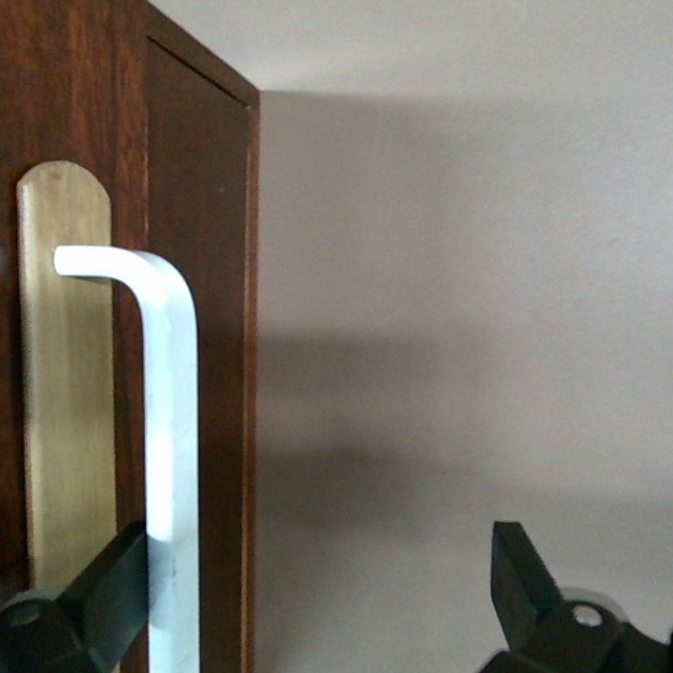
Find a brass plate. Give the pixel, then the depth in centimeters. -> (x=70, y=392), 15.0 centimetres
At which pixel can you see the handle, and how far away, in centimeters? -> (x=171, y=421), 13.2 centimetres
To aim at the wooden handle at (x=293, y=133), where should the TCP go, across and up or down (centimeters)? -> I can't answer that: there isn't a wooden handle in the photo.
